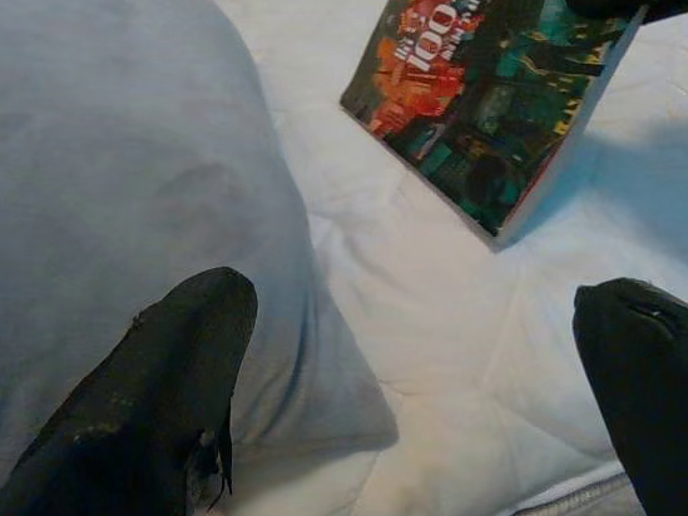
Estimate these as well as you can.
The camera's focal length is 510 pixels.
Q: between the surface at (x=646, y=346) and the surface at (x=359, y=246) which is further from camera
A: The surface at (x=359, y=246).
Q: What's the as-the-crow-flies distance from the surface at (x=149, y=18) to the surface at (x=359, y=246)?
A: 166 millimetres.
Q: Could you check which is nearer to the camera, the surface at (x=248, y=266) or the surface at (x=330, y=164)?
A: The surface at (x=248, y=266).
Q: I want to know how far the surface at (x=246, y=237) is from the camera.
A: 193 millimetres.
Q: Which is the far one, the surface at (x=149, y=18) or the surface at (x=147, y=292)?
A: The surface at (x=149, y=18).
